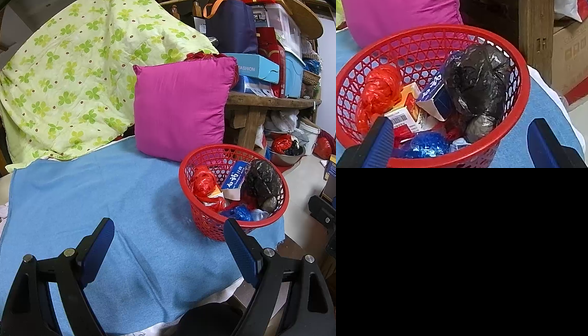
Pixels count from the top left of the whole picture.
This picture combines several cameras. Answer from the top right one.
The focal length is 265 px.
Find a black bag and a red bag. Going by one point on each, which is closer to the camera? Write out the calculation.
Black bag: pixel (480, 83), depth: about 26.9 cm
Red bag: pixel (378, 87), depth: about 32.2 cm
Compare the depths: 26.9 < 32.2
Closer to the camera: black bag
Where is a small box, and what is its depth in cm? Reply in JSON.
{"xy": [407, 112], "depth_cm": 32.3}
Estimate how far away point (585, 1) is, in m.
0.85
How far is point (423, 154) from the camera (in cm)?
26.0
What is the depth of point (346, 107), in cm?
31.1
